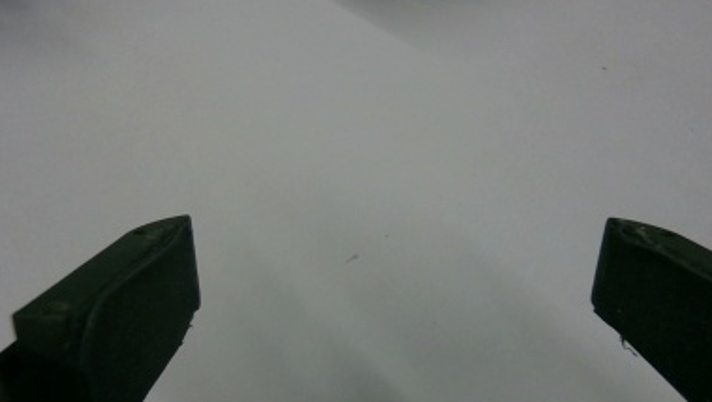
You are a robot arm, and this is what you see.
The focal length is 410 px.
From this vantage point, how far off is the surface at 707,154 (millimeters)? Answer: 225
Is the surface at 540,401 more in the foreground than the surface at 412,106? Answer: Yes
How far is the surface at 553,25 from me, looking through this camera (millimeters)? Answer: 299
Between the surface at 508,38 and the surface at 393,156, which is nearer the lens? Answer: surface at 393,156
